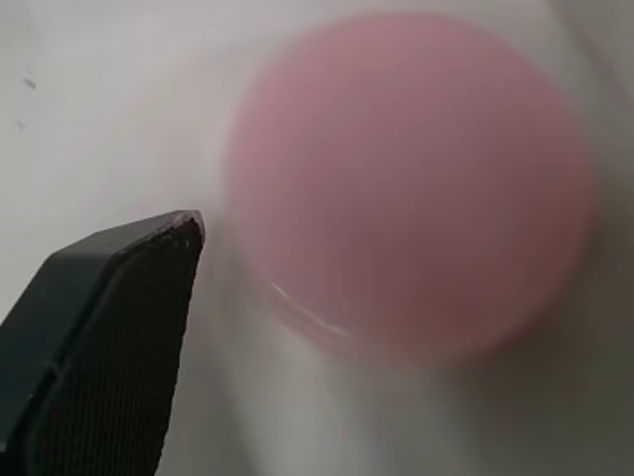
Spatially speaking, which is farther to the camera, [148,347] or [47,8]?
[47,8]

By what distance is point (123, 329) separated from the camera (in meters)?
0.075

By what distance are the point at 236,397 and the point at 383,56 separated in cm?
5.1

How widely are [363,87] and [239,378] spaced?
43mm

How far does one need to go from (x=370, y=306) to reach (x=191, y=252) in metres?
0.026

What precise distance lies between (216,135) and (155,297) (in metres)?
0.033

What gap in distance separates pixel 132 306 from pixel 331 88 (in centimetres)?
4.1

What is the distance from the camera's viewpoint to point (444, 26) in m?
0.101

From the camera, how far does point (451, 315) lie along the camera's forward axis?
0.302ft

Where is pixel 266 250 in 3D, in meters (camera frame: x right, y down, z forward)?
(-0.006, 0.001, 0.094)

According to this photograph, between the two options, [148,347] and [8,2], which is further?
[8,2]

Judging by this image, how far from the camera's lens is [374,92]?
0.321ft

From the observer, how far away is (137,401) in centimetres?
8.0

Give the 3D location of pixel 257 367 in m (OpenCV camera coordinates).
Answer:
(-0.008, 0.017, 0.099)

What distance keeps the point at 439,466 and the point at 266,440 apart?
0.91 inches

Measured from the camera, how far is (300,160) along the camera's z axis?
0.317ft

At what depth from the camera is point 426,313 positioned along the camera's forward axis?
0.092m

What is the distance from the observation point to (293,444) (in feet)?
0.317

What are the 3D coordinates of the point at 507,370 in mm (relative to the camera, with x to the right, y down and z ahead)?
(26, 18, 98)

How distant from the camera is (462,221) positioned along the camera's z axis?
0.307 feet
